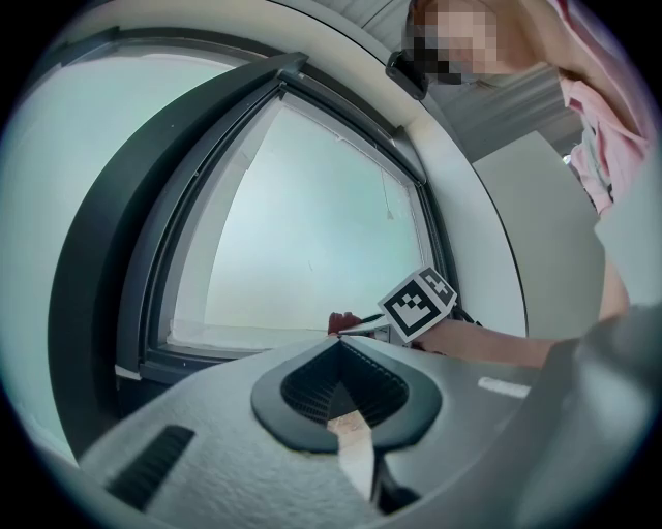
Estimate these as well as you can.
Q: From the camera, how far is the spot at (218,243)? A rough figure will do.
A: 23 centimetres
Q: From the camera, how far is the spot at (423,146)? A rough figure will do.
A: 81 centimetres
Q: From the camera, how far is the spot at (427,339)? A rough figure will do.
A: 17 centimetres
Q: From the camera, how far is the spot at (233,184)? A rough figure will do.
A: 26 centimetres
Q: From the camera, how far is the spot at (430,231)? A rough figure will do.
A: 65 centimetres
